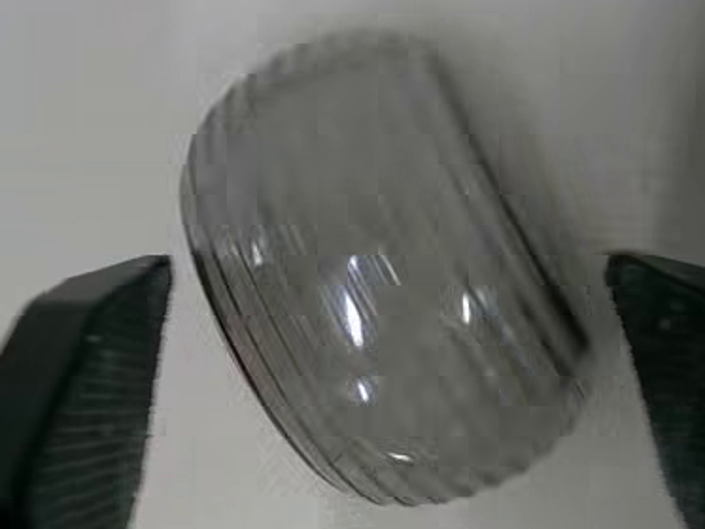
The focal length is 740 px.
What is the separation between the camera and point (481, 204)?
9.2 centimetres

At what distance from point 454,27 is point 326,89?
28 millimetres

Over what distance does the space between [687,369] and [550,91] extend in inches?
1.75

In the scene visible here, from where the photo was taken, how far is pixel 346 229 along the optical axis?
0.088 metres

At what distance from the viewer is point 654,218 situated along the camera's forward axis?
10.2cm

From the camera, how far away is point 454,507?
109 millimetres

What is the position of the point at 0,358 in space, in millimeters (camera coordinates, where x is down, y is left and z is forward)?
(9, 33, 67)

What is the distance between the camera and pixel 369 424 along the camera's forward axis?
94 mm

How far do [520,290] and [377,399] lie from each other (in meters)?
0.022

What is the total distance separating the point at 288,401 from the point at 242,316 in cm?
1.2

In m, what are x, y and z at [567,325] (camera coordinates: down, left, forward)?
(0.008, -0.027, 0.096)

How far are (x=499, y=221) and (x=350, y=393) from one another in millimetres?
28

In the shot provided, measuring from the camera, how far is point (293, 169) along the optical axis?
0.091 m

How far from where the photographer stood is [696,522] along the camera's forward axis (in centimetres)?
8.3

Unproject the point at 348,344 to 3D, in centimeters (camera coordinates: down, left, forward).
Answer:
(1.0, 0.1, 9.0)

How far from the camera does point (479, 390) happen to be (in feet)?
0.300

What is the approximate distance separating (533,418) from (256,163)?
0.047 m

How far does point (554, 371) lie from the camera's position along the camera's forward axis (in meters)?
0.094
